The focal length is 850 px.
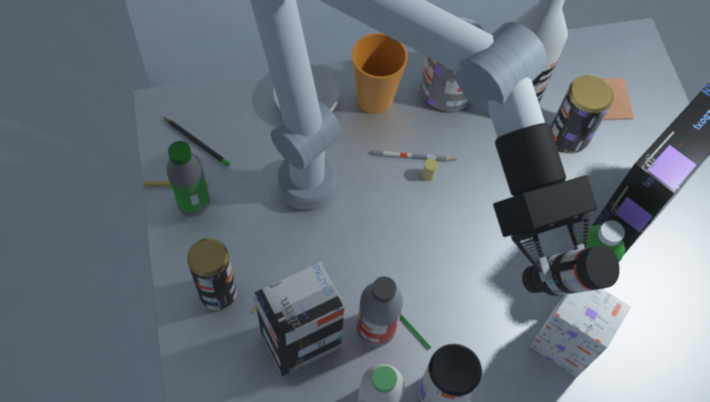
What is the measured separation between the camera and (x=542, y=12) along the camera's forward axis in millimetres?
1153

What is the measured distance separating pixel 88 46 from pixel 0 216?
54.9cm

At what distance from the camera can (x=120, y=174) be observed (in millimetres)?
2208

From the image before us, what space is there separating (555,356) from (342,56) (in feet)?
3.032

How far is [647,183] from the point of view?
1.064m

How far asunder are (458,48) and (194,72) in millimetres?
1038

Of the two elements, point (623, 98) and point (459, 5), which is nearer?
point (623, 98)

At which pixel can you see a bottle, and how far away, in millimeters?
[575, 272], 836 millimeters

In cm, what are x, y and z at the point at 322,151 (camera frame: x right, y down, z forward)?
(-4.3, -6.7, 115.1)

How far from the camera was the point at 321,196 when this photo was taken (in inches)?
48.93

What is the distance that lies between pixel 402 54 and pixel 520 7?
2.130 ft

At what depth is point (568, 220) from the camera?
0.883 metres

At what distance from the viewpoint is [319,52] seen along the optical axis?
182.8 centimetres

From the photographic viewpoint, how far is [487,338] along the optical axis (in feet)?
3.906

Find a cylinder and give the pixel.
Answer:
[429, 169]

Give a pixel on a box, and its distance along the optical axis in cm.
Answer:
(661,171), 105.4 cm

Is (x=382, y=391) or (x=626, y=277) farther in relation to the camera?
(x=626, y=277)

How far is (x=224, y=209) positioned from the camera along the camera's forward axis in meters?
1.263

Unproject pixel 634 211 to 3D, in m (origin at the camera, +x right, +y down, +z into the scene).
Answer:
(0.368, 0.014, 1.123)

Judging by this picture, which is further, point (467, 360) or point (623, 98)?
point (623, 98)
